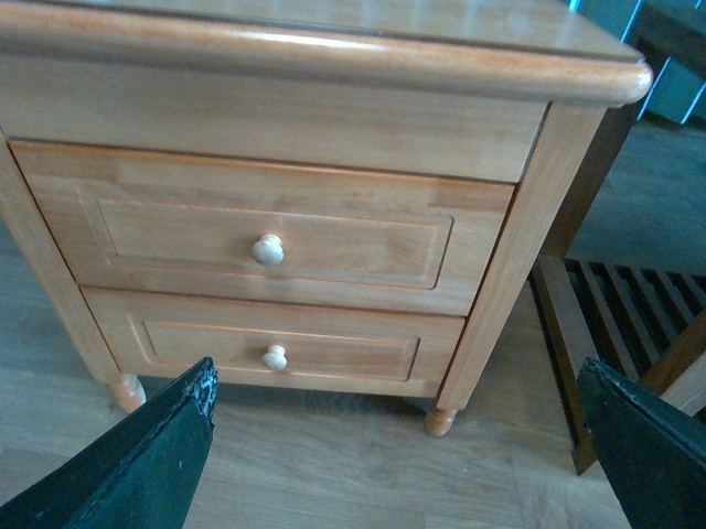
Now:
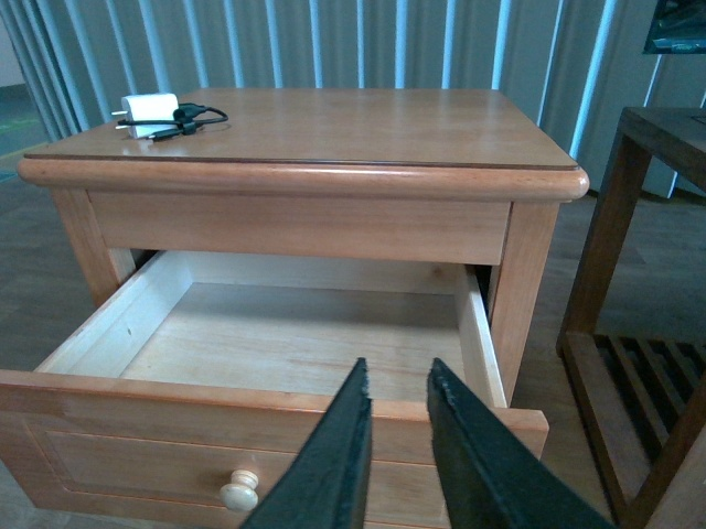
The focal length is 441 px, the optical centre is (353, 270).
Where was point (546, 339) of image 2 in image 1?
hidden
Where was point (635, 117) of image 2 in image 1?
[660, 16]
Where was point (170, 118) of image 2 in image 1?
out of view
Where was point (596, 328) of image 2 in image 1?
[568, 252]
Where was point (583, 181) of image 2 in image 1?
[645, 79]
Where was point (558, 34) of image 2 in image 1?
out of view
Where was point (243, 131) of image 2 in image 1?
out of view
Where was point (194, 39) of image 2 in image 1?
out of view
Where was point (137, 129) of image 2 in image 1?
out of view
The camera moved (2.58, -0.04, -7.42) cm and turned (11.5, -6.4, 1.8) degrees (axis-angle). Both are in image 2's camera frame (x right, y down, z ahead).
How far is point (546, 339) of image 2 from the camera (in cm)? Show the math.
Same point in image 1: hidden, so can't triangulate
Depth by eye ≈ 89.7 cm
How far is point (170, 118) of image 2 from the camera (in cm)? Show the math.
Same point in image 1: out of view, so can't triangulate
Depth by eye ≈ 42.3 cm
